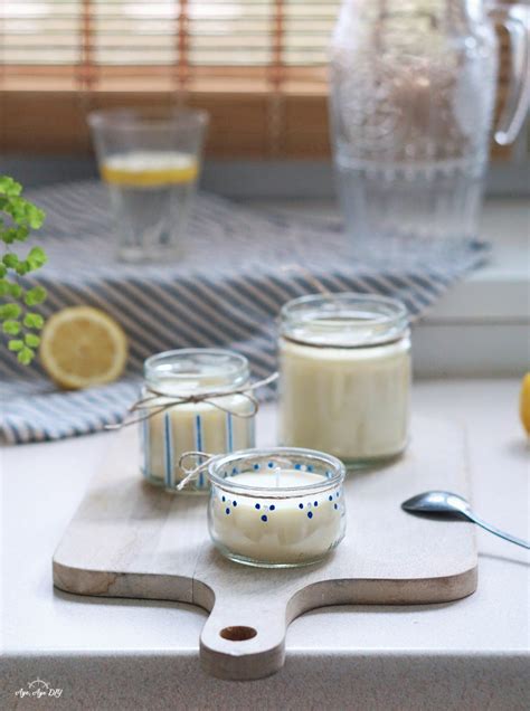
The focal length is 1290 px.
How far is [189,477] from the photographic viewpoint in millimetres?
899

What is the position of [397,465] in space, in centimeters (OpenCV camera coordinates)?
(11, 9, 104)

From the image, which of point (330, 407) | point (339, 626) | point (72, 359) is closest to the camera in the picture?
point (339, 626)

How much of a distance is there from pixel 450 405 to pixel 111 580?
51 cm

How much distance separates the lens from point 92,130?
1.61 meters

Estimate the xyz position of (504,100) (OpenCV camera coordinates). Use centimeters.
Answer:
(30, -32, 161)

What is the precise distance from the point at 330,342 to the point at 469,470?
0.15 m

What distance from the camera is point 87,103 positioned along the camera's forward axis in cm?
161

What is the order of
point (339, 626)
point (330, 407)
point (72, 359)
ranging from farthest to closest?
point (72, 359) > point (330, 407) > point (339, 626)

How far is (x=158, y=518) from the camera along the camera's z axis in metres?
0.94

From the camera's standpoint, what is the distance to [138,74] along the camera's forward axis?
1.63 m

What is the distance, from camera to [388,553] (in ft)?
2.85

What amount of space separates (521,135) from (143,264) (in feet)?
1.76

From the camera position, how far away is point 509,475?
1067 mm

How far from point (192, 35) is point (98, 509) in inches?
33.1

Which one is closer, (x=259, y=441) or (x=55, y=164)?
(x=259, y=441)

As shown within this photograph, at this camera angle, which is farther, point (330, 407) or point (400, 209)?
point (400, 209)

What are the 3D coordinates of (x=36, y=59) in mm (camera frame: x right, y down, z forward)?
(-290, -375, 1636)

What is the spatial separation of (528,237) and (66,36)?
629mm

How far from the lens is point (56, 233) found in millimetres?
1500

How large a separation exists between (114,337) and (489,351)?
392 mm

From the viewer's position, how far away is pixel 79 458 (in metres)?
1.11
